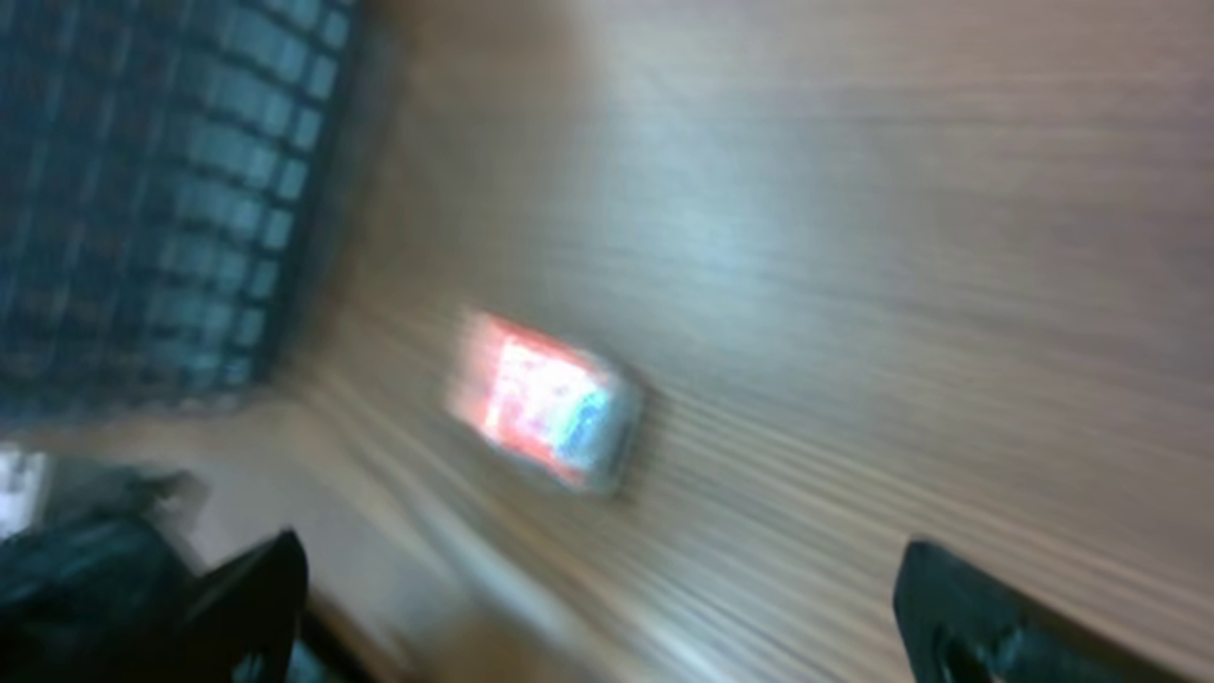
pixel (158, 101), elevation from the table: 14 centimeters
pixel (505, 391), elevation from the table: 3 centimeters
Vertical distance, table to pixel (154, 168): 13 centimeters
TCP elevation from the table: 15 centimeters
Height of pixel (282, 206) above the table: 5 centimeters
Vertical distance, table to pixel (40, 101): 19 centimeters
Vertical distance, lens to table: 23 centimeters
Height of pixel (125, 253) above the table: 14 centimeters
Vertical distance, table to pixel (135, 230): 13 centimeters
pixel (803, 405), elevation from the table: 0 centimeters
